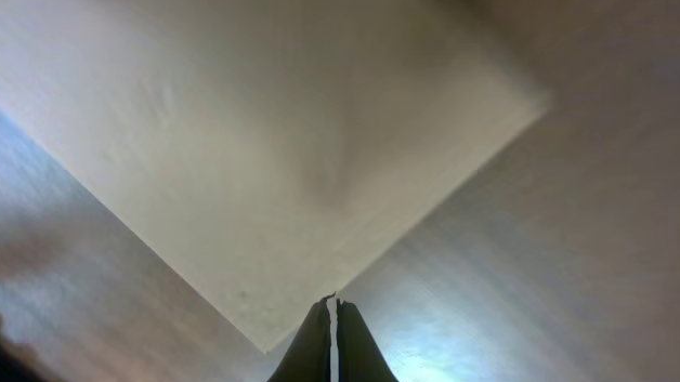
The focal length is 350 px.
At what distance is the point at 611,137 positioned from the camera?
0.641 feet

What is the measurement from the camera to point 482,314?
232mm

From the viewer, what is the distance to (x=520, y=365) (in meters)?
0.24

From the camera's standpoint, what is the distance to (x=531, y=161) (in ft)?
0.67

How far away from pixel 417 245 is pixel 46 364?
0.34 meters

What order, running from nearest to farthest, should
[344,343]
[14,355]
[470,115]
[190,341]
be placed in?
[344,343] < [470,115] < [190,341] < [14,355]

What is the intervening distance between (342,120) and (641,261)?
19.6cm

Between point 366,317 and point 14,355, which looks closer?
point 366,317

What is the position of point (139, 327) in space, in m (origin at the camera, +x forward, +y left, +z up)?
(0.278, 0.162, -0.110)

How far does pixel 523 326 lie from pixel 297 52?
22.4 cm

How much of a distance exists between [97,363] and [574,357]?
0.37 metres

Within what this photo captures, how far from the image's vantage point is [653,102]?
0.19m

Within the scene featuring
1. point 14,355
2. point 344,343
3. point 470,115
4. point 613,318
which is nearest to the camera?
point 344,343

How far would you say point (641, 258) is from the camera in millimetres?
209

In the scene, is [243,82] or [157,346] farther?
[157,346]

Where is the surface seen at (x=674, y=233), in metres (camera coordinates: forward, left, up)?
(0.203, -0.192, -0.024)

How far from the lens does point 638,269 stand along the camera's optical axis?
0.691 ft

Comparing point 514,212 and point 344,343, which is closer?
point 344,343

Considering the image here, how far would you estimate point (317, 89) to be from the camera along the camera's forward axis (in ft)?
0.68

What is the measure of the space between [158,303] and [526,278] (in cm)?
26.5

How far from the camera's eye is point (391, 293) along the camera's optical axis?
238mm

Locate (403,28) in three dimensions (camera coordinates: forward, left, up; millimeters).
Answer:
(193, -35, 89)

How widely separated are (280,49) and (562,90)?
0.524ft
